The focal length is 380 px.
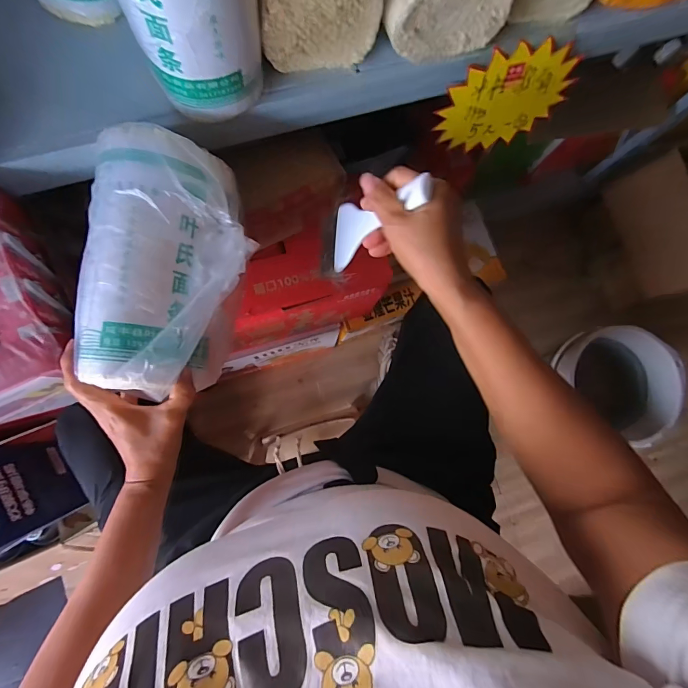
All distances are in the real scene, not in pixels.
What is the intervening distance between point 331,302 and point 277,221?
6.20 inches

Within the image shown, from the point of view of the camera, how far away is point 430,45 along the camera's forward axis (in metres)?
0.394

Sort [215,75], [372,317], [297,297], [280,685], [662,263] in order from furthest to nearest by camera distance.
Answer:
1. [662,263]
2. [372,317]
3. [297,297]
4. [215,75]
5. [280,685]

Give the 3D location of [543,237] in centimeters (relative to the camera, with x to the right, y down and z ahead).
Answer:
(60.5, -32.4, 115.5)

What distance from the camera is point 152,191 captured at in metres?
0.339

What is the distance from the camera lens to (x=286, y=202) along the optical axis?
1.523ft

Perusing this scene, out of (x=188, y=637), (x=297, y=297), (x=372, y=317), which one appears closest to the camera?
(x=188, y=637)

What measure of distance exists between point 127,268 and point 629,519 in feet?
1.376

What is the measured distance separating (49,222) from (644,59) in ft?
3.151

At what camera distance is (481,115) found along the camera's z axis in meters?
0.486

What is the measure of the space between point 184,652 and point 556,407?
0.273m

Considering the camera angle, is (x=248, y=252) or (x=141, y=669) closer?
(x=141, y=669)

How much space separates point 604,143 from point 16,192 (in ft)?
3.624

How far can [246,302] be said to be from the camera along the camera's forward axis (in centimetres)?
53.1

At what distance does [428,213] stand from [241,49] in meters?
0.216

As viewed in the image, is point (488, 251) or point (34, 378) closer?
point (34, 378)

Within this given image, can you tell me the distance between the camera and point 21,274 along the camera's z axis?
1.194 ft

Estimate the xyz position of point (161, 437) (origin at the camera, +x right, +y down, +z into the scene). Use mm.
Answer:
(-167, 86, 349)

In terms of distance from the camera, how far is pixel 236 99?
1.193 feet

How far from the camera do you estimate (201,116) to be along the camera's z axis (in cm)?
37.5

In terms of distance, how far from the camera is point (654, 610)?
164mm

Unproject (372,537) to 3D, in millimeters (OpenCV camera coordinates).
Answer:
(16, 105, 206)

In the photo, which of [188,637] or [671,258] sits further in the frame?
[671,258]
